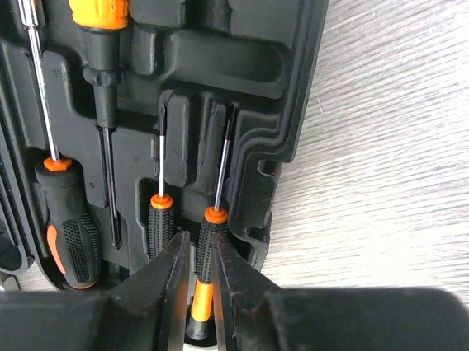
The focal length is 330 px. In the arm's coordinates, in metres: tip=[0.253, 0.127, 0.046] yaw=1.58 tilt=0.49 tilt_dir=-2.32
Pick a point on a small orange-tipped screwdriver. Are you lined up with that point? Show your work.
Small orange-tipped screwdriver: at (215, 218)
Spot straight below the gripper: (206, 230)
Error right in the image ≈ 0.004 m
Error up in the image ≈ 0.008 m
Image right, in the arm's axes = (cos(yaw), sin(yaw)) = (cos(1.58), sin(1.58)) = (-0.009, 1.000)
Image up, in the arm's axes = (-sin(yaw), cos(yaw)) = (-1.000, -0.009)
Move = error right × image right + error up × image up = 0.004 × (-0.009, 1.000) + 0.008 × (-1.000, -0.009) = (-0.008, 0.004) m
Goal = tip + move = (0.253, 0.127) + (-0.008, 0.004) = (0.245, 0.131) m
Distance to move = √((-0.008)² + 0.004²) = 0.009 m
Lined up (within 0.02 m)? 0.009 < 0.02, so yes
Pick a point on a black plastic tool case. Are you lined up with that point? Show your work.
Black plastic tool case: at (201, 57)
Spot straight below the gripper: (206, 230)
Error right in the image ≈ -0.007 m
Error up in the image ≈ 0.075 m
Image right, in the arm's axes = (cos(yaw), sin(yaw)) = (cos(1.58), sin(1.58)) = (-0.009, 1.000)
Image up, in the arm's axes = (-sin(yaw), cos(yaw)) = (-1.000, -0.009)
Move = error right × image right + error up × image up = -0.007 × (-0.009, 1.000) + 0.075 × (-1.000, -0.009) = (-0.075, -0.008) m
Goal = tip + move = (0.253, 0.127) + (-0.075, -0.008) = (0.178, 0.119) m
Distance to move = √((-0.075)² + (-0.008)²) = 0.075 m
Lined up (within 0.02 m)? 0.075 ≥ 0.02, so no
